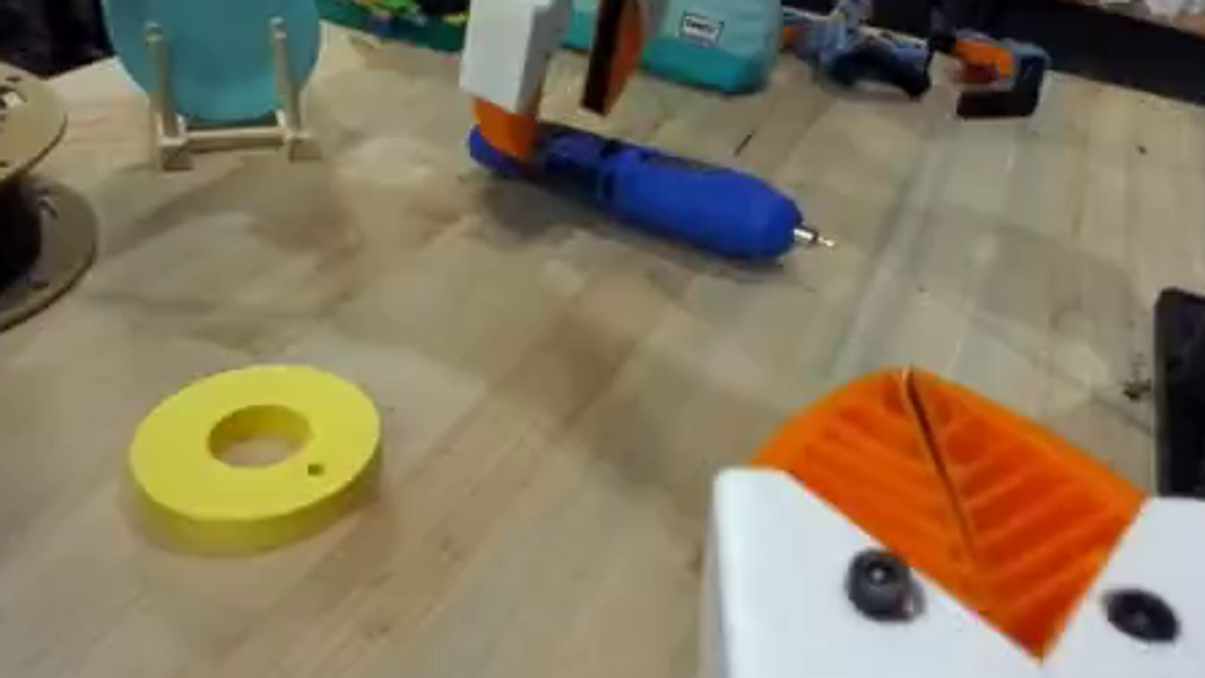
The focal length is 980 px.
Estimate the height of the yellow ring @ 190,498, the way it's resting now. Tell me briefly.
It stands 16mm high.
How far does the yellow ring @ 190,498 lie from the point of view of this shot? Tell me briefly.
Depth: 348mm.
